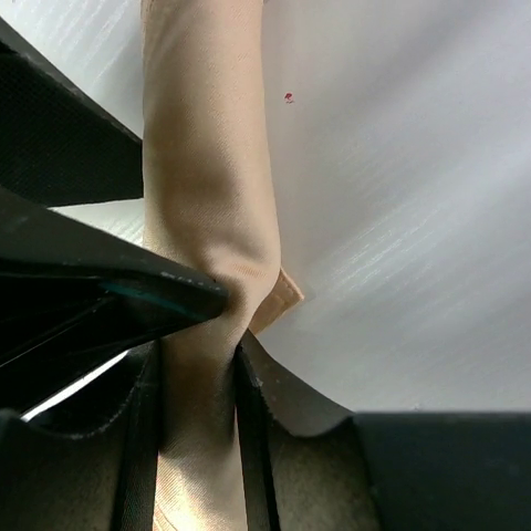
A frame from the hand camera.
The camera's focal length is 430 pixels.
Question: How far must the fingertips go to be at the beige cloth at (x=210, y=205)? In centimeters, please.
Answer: 5 cm

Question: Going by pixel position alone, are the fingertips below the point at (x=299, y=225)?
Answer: yes

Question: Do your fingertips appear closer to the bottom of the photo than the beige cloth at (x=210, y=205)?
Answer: yes

